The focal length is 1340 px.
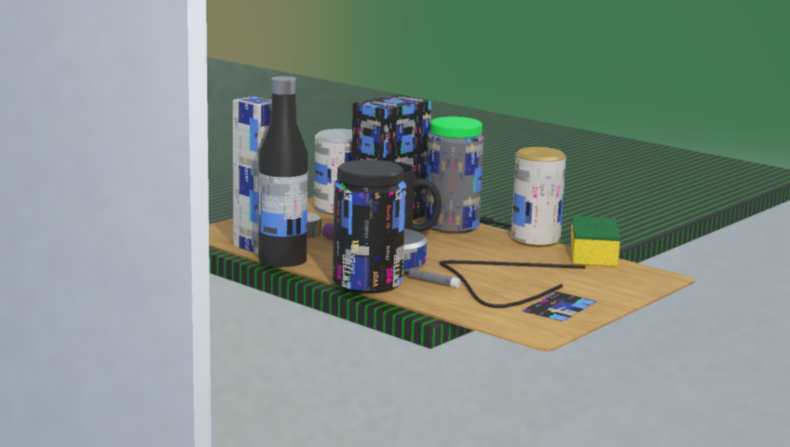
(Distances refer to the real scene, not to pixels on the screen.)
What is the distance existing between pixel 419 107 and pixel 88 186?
2.216 ft

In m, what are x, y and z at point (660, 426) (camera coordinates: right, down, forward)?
(0.687, 0.525, 3.478)

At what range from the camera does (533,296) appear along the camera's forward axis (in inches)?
61.81

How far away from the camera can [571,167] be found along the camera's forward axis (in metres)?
2.22

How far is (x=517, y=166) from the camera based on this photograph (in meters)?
1.76

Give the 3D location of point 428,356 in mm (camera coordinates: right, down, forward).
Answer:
(96, 385, 3894)

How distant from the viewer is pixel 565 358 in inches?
153.66

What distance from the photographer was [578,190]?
6.800 ft

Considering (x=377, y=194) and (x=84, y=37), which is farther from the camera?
(x=377, y=194)

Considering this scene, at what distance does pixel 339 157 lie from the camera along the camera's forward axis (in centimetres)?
186.4

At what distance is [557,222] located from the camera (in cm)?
177.2

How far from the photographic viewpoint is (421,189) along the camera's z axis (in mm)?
1880

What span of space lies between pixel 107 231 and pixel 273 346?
270.3cm

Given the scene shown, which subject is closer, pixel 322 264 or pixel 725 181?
pixel 322 264

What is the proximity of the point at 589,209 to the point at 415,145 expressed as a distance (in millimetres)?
296

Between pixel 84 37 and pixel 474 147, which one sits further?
pixel 474 147

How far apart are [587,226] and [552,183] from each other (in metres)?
0.07

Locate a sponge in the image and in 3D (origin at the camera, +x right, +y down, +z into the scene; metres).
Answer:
(594, 241), at (0.252, 0.023, 1.694)
